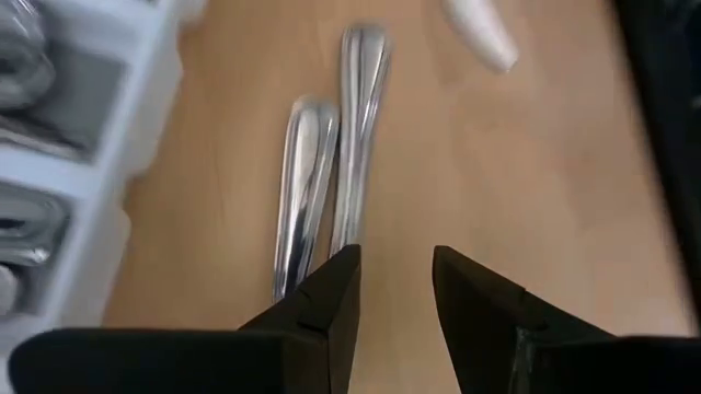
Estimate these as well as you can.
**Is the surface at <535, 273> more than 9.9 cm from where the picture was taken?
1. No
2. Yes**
2

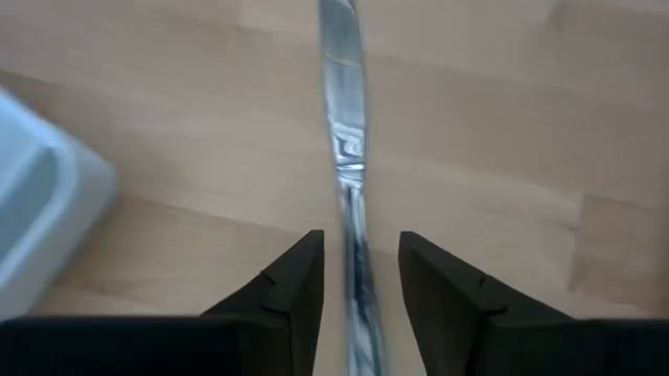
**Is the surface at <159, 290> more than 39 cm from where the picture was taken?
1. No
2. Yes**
1

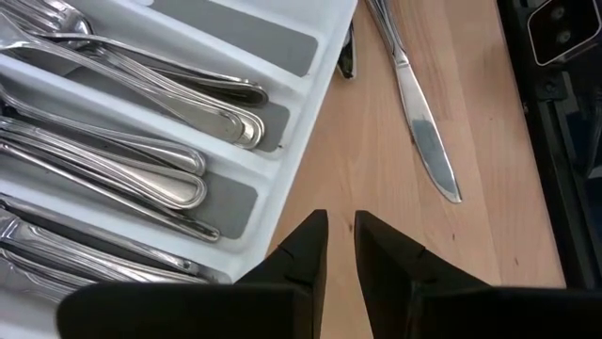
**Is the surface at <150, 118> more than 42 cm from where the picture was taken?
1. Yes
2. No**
2

